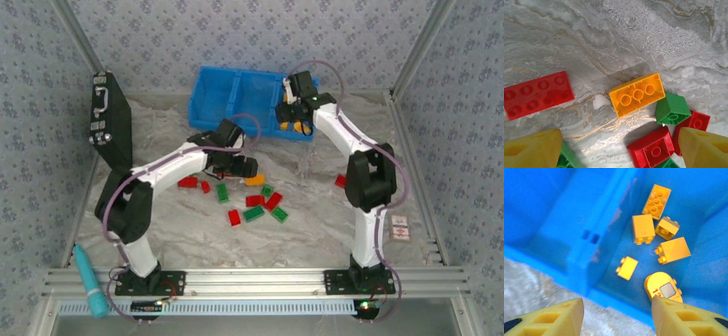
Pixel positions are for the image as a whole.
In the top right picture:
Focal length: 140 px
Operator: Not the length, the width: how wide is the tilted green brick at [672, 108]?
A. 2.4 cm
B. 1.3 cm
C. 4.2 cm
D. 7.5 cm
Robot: C. 4.2 cm
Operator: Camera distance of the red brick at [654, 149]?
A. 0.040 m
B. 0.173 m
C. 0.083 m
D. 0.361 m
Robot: B. 0.173 m
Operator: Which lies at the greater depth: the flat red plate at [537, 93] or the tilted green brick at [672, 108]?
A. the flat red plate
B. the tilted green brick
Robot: B. the tilted green brick
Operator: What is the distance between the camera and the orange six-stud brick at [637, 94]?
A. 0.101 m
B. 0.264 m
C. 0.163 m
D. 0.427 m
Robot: C. 0.163 m
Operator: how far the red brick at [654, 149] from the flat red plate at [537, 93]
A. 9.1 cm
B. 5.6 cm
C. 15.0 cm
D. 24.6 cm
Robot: C. 15.0 cm
